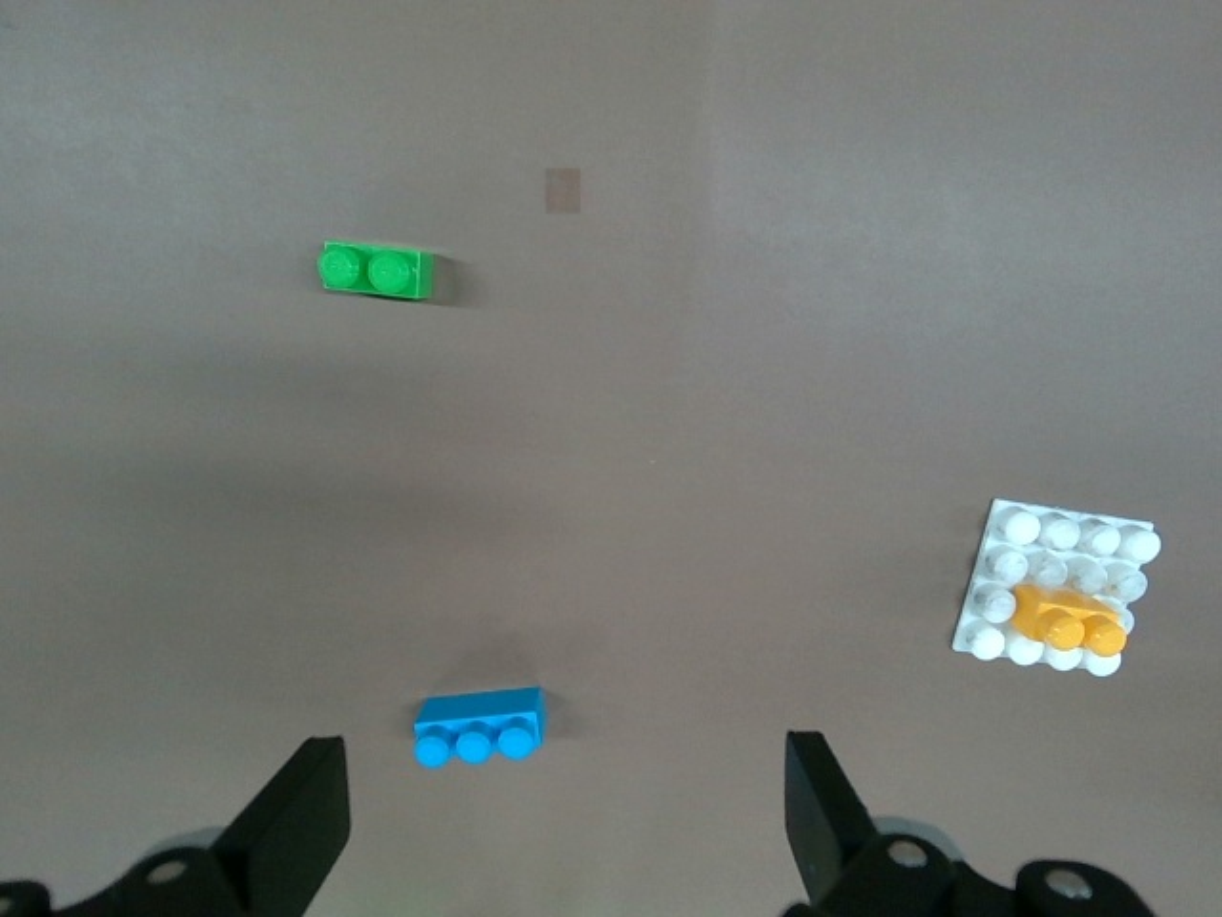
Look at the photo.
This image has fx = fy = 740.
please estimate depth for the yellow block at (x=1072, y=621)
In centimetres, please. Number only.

53.8

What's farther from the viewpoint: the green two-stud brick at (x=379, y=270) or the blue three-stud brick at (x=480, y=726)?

blue three-stud brick

